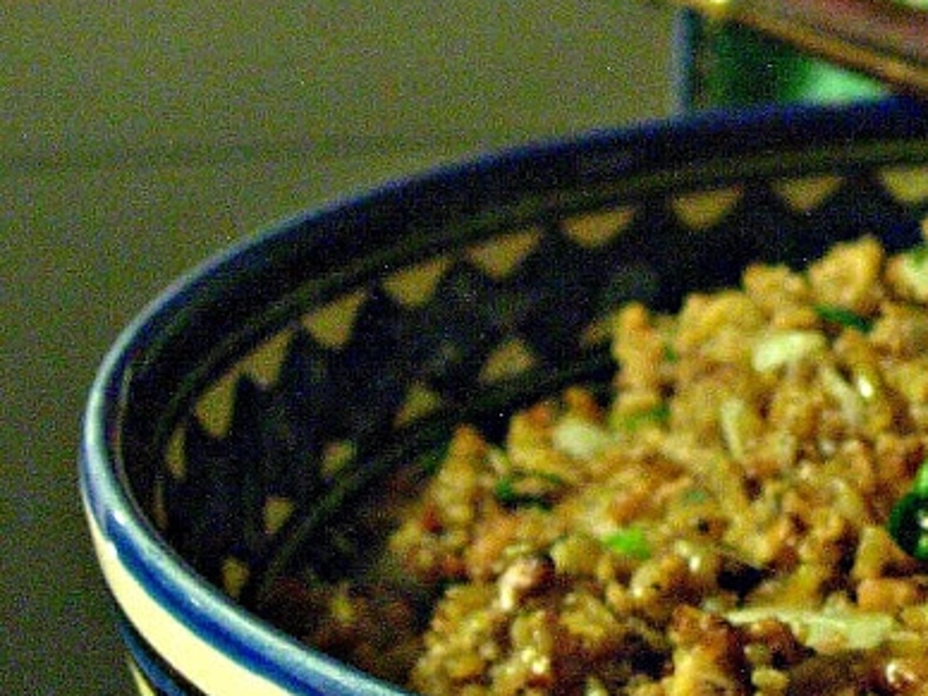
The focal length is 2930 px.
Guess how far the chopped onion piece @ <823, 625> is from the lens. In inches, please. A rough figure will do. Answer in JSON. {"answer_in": 13}
